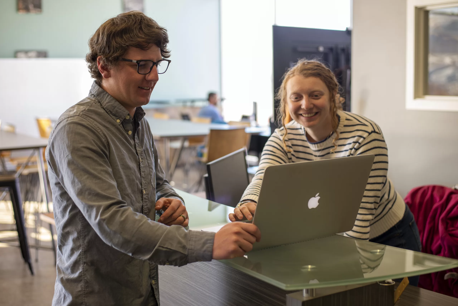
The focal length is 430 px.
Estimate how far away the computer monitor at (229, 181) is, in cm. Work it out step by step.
Edges: (235, 151), (235, 207)
True size ≈ 26.3 cm
Size in pixels = 207 - 151 = 56 px
Depth = focal length × true size / size in pixels = 430 × 26.3 / 56 = 201.9 cm
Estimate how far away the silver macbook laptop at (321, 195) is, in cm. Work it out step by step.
Edges: (253, 249), (374, 156)
True size ≈ 39.4 cm
Size in pixels = √((374 - 253)² + (249 - 156)²) = 153 px
Depth = focal length × true size / size in pixels = 430 × 39.4 / 153 = 110.7 cm
